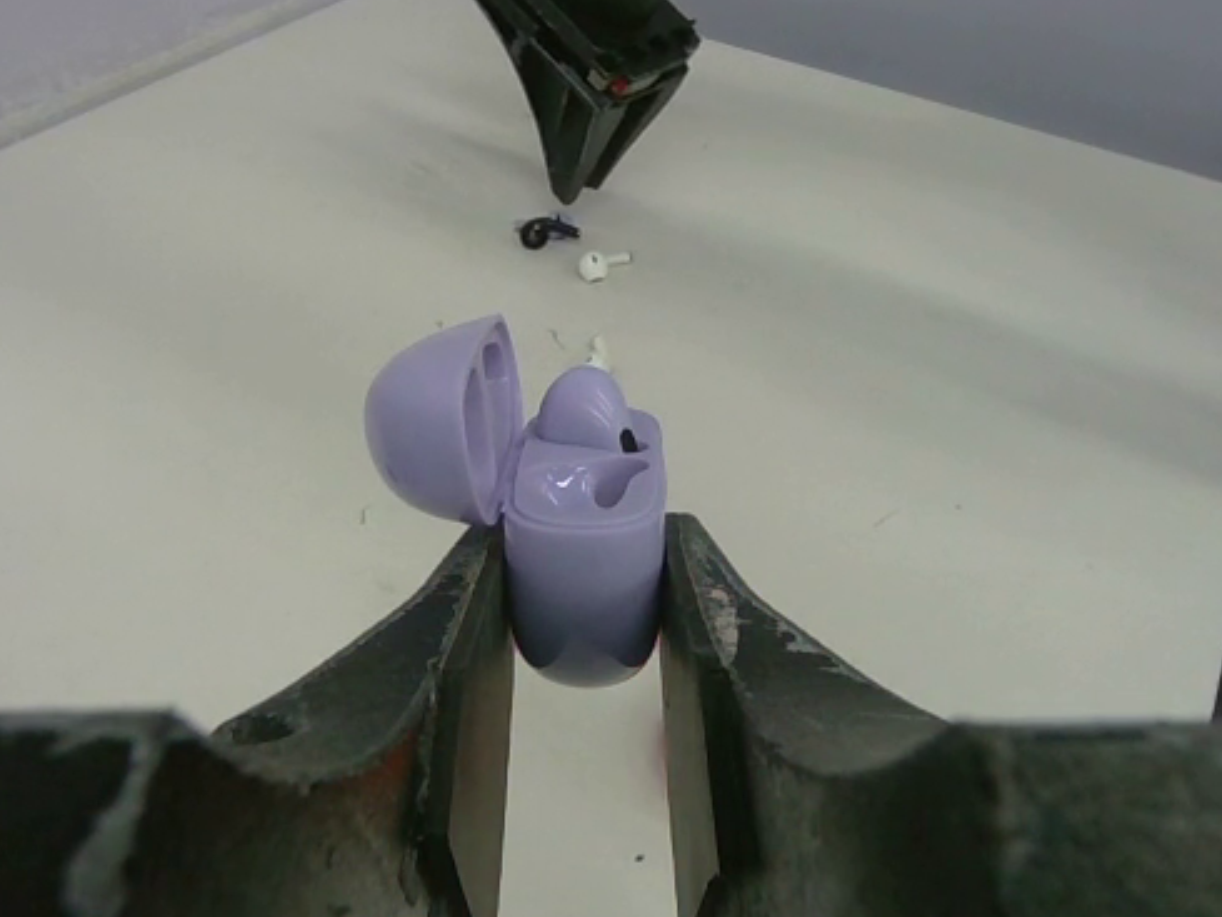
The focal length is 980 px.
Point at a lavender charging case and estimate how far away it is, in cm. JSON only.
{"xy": [573, 483], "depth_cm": 12.5}
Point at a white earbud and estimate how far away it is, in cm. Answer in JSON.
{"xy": [596, 266], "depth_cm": 51.3}
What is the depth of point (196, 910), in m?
0.037
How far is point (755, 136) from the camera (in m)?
0.632
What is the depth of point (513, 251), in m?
0.531
